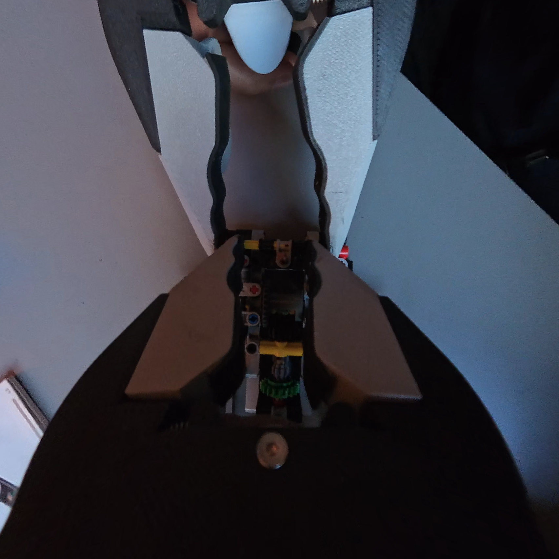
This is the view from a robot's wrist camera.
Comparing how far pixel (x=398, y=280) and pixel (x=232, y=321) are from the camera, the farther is pixel (x=398, y=280).
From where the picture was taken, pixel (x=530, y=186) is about 206 mm away.
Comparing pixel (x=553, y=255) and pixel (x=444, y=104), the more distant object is pixel (x=444, y=104).
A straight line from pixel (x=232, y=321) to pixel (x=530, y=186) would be 258 mm long.
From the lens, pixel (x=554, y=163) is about 189 mm away.
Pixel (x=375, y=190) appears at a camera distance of 175 mm.
